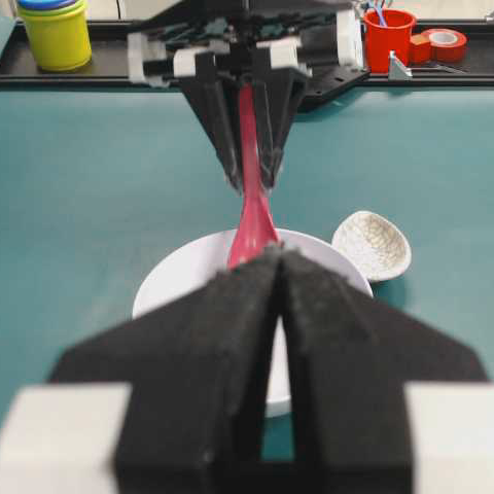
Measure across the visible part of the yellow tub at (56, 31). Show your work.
True span ~ 7.3 cm
Edge pixels: (28, 36), (89, 36)
Apparent span = 89 - 28 = 61 px
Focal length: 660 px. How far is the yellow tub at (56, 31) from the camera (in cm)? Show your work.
Distance from the camera = focal length * true span / apparent span = 660 * 7.3 / 61 = 79.0 cm
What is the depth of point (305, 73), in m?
0.32
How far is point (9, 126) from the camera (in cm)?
72.0
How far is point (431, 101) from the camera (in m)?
0.76
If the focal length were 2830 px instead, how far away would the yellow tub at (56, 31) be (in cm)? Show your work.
Distance from the camera = focal length * true span / apparent span = 2830 * 7.3 / 61 = 338.7 cm
